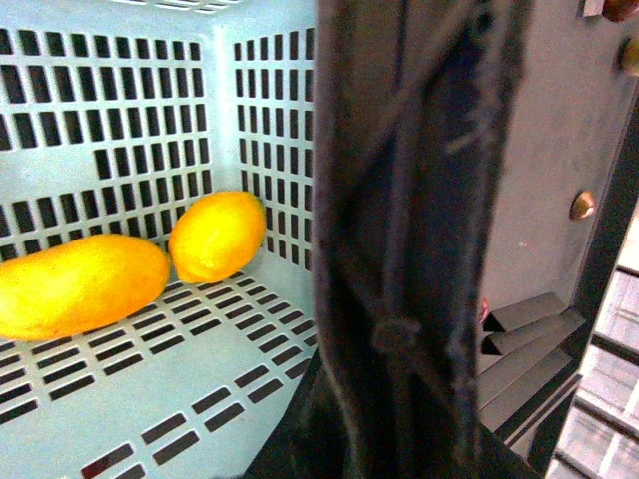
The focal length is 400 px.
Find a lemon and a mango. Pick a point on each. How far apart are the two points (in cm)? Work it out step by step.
Lemon: at (216, 235), depth ≈ 29.0 cm
Mango: at (75, 285), depth ≈ 24.0 cm
Gap in the image plane ≈ 8.0 cm
Depth gap = 29.0 − 24.0 = 5.0 cm
Straight-line distance = √(gap in the image plane² + depth gap²) = √(8.0² + 5.0²) = 9.4 cm
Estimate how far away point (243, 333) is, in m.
0.273
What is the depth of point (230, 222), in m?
0.296
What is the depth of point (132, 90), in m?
0.273
